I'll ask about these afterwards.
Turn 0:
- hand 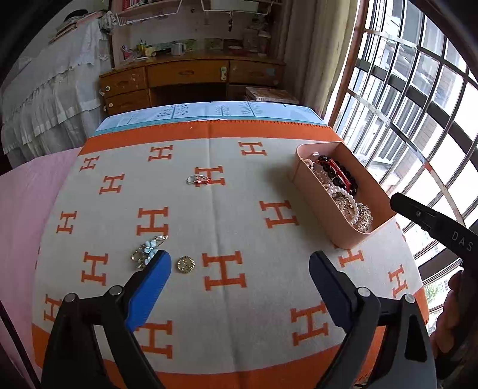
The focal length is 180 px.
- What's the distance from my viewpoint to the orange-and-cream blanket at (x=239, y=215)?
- 246 millimetres, roughly.
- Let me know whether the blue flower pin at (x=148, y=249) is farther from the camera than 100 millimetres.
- yes
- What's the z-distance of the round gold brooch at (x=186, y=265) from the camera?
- It's about 197 millimetres away.
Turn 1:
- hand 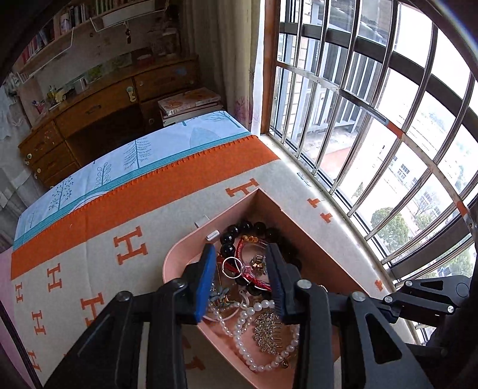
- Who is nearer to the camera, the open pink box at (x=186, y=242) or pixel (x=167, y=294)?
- Pixel (x=167, y=294), by the look of it.
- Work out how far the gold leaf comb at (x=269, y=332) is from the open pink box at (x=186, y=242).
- They're about 120 millimetres apart.
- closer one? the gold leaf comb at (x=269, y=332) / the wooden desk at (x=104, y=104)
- The gold leaf comb, it seems.
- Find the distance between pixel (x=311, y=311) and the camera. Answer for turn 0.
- Around 172 millimetres.
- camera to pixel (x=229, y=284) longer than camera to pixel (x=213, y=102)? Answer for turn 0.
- no
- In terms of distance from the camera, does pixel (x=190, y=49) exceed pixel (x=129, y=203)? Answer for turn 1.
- yes
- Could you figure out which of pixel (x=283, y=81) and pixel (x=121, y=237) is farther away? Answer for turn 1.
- Pixel (x=283, y=81) is more distant.
